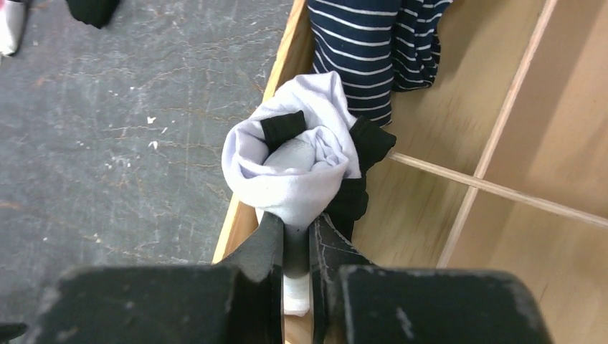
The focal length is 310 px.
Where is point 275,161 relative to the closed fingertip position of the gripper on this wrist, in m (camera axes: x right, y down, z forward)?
(-0.010, -0.022, -0.019)

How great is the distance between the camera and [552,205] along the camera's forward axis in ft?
0.366

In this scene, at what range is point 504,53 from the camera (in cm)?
15.9

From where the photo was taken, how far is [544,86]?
14.9 cm

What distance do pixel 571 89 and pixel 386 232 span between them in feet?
0.372

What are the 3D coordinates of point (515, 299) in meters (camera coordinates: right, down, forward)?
(0.022, 0.013, 0.032)

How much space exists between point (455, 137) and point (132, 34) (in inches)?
12.44

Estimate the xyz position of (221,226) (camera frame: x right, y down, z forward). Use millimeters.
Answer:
(-64, 42, 245)

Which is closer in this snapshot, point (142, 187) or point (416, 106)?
point (416, 106)

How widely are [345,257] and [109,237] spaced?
1.028ft

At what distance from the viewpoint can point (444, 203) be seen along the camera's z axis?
16.8 centimetres

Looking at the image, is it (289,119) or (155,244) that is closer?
(289,119)

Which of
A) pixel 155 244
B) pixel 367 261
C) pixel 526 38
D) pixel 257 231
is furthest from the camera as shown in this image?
pixel 155 244

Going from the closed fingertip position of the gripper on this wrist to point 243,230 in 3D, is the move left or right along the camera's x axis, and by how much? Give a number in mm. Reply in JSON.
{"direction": "left", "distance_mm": 33}

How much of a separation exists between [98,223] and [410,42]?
33.8 centimetres

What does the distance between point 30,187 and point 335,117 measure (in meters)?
0.449

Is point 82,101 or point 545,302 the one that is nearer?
point 545,302

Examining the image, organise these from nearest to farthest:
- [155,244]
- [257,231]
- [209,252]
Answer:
1. [257,231]
2. [209,252]
3. [155,244]

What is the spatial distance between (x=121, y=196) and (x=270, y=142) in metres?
0.240

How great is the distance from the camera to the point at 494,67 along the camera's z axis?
0.160 meters

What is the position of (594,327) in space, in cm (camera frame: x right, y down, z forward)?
(13.0, 6.9, 13.8)

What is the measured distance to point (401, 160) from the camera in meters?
0.138

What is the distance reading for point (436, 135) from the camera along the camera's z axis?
0.563 ft

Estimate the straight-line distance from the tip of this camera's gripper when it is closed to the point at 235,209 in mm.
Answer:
45

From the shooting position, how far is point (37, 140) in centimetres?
39.1

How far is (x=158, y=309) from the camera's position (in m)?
0.031

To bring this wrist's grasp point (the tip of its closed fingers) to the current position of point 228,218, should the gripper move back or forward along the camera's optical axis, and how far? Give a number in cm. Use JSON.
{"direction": "forward", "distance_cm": 2.9}
